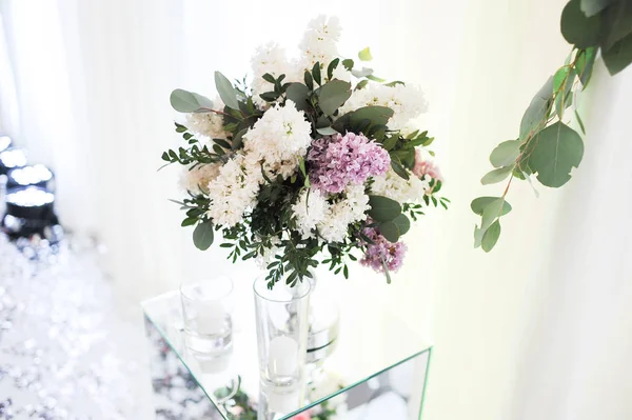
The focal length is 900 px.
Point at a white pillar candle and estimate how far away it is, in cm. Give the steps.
Location: (282, 356)
Edge pixels: (281, 375), (284, 336)
Apparent span = √((284 − 281)² + (375 − 336)²) = 39 px
Actual span ≈ 6.4 cm
Depth = focal length × actual span / apparent span = 900 × 6.4 / 39 = 147.7 cm
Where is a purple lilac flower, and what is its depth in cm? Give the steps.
Location: (344, 161)
Edge pixels: (311, 167), (388, 154)
Apparent span = √((388 − 311)² + (167 − 154)²) = 78 px
Actual span ≈ 10.2 cm
Depth = focal length × actual span / apparent span = 900 × 10.2 / 78 = 117.7 cm
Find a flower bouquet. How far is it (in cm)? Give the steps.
Location: (305, 161)
Edge pixels: (164, 153), (438, 174)
Apparent span = √((438 − 164)² + (174 − 153)²) = 275 px
Actual span ≈ 38.3 cm
Depth = focal length × actual span / apparent span = 900 × 38.3 / 275 = 125.3 cm
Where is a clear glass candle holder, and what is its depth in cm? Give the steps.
Location: (281, 332)
Edge pixels: (280, 282), (282, 386)
Apparent span = √((282 − 280)² + (386 − 282)²) = 104 px
Actual span ≈ 16.7 cm
Depth = focal length × actual span / apparent span = 900 × 16.7 / 104 = 144.5 cm
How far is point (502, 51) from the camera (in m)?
1.405
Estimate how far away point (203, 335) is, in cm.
155.5
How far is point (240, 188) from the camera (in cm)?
118.0
